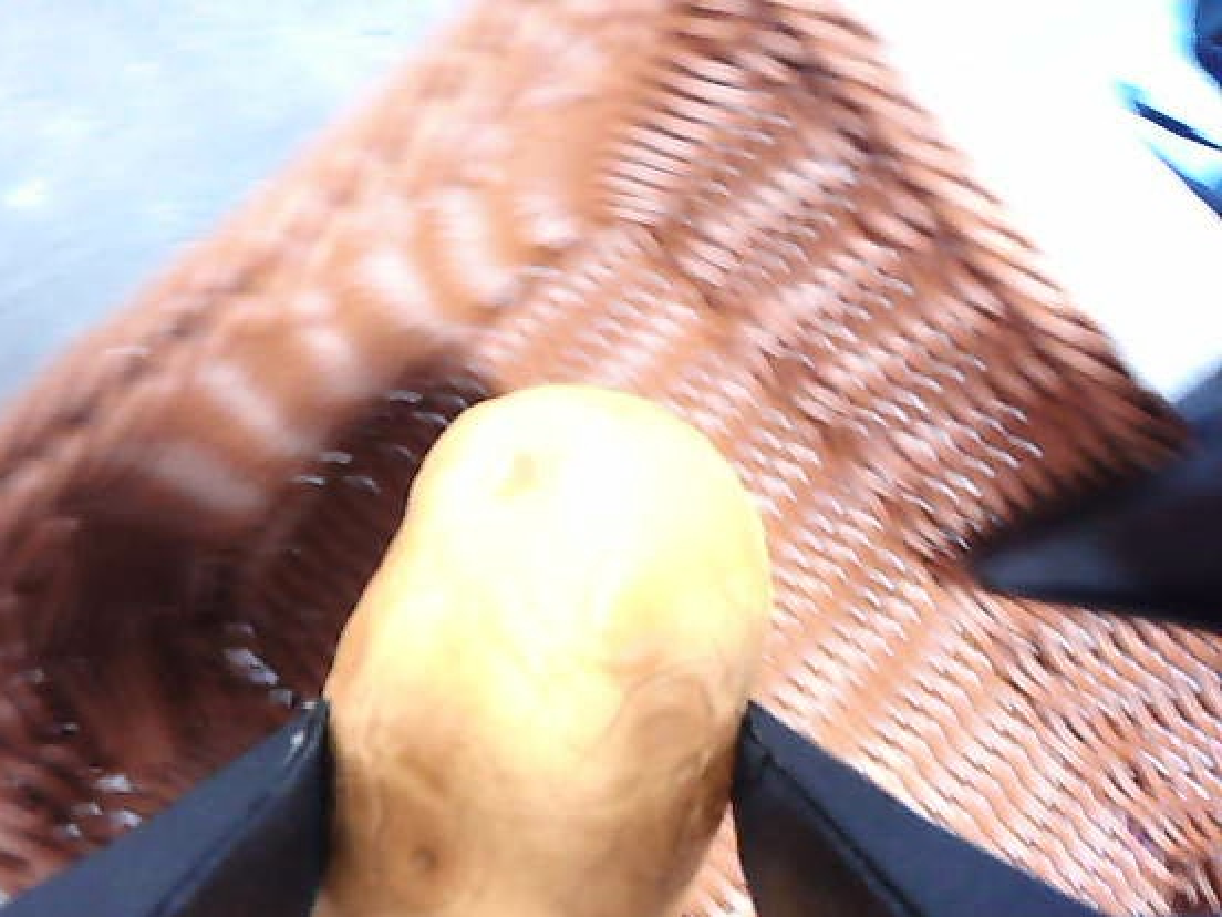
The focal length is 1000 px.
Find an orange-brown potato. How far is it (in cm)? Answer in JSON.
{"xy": [547, 667], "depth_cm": 10.7}
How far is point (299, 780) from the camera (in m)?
0.115
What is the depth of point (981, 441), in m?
0.269
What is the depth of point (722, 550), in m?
0.116
